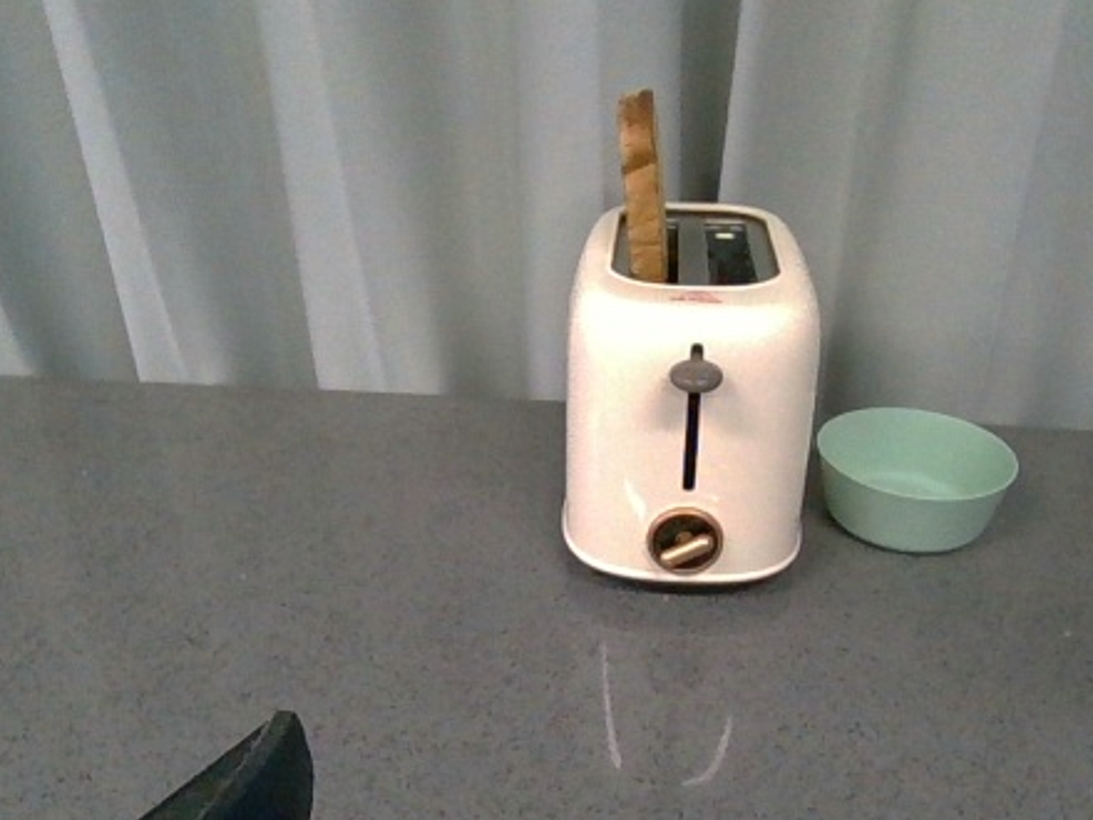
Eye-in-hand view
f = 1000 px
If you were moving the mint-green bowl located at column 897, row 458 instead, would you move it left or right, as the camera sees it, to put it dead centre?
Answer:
left
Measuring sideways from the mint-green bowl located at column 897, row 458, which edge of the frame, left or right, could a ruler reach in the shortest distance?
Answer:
right
